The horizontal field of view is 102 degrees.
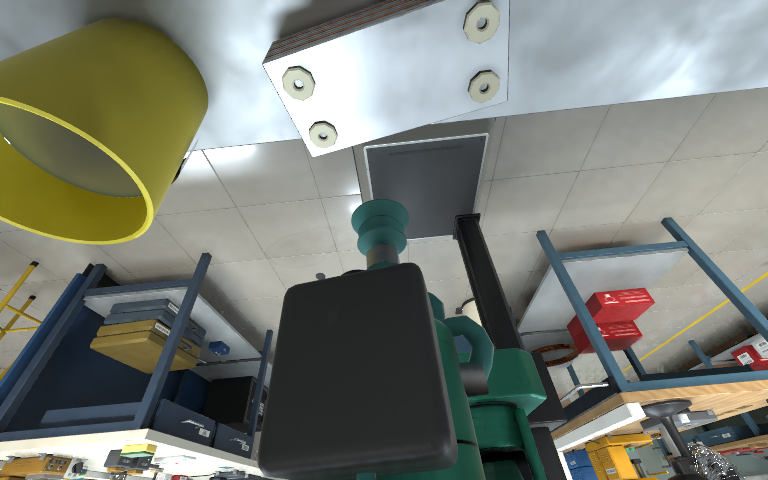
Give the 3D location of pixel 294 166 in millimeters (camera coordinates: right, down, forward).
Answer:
(-381, -313, 1333)

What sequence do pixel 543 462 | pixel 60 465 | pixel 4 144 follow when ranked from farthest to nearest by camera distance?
pixel 60 465 → pixel 543 462 → pixel 4 144

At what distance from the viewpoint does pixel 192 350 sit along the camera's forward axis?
5.754 ft

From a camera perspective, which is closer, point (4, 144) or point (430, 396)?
point (430, 396)

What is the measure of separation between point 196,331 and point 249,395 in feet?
3.122

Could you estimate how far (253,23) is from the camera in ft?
0.689

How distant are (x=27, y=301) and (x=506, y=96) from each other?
2.819m

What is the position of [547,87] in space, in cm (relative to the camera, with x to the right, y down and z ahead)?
(13.3, -12.4, 25.5)

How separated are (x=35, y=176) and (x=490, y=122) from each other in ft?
3.410

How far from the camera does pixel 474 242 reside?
3.856 ft

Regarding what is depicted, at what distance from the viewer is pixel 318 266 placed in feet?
6.147

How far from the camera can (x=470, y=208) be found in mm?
1235

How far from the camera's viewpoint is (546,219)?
66.32 inches

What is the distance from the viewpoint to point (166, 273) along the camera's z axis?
72.15 inches

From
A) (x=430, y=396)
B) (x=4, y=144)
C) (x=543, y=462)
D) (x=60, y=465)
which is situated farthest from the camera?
(x=60, y=465)

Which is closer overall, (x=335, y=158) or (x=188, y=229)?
(x=335, y=158)

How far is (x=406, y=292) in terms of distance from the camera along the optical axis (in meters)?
0.062

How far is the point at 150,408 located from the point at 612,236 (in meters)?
2.423

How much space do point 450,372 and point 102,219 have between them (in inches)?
9.09

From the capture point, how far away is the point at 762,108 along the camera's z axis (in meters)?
1.264

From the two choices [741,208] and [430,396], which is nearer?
[430,396]

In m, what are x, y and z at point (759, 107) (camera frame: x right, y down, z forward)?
(1.510, -0.533, 1.259)

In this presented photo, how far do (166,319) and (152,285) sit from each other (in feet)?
0.618
